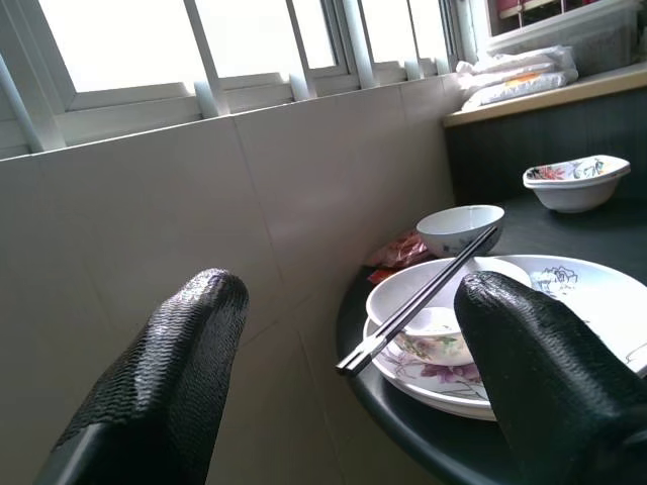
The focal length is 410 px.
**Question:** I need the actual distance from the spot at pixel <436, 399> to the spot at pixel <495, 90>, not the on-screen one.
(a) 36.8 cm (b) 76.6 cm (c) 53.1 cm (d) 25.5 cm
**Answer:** (b) 76.6 cm

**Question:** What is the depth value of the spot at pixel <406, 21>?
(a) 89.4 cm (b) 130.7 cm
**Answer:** (a) 89.4 cm

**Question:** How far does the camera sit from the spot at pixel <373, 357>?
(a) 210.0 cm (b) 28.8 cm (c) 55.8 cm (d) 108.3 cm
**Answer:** (b) 28.8 cm

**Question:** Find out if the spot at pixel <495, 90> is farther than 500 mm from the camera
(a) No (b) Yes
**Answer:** (b) Yes

